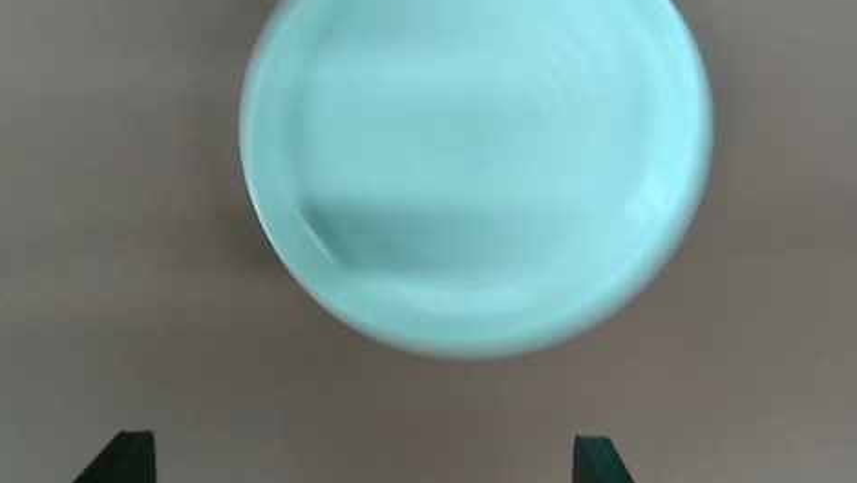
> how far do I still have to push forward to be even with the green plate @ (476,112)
Estimated 13.6 cm.
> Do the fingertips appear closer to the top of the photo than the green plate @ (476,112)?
No.
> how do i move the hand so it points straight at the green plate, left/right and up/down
I'd say 3.7 cm to the right and 8.0 cm up.
